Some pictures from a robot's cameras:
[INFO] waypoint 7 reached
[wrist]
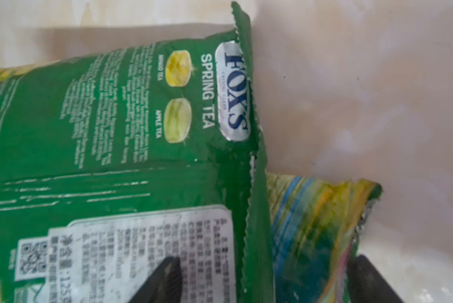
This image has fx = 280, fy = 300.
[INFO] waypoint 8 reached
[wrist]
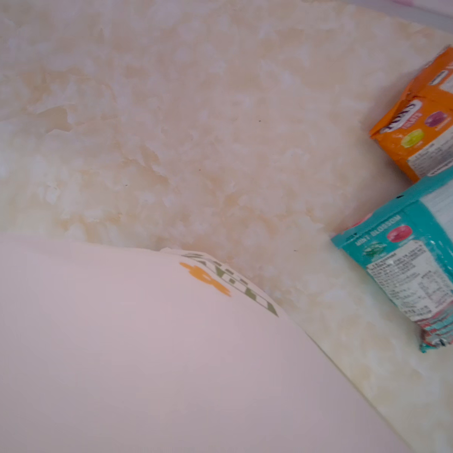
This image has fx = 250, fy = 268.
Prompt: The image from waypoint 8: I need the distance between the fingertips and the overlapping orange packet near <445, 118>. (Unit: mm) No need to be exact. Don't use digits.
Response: three hundred seven millimetres

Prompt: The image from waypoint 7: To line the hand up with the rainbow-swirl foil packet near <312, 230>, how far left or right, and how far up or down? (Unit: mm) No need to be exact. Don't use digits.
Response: right by twenty millimetres and up by zero millimetres

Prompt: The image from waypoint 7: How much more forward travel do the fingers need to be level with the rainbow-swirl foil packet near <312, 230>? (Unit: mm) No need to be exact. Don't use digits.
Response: seventeen millimetres

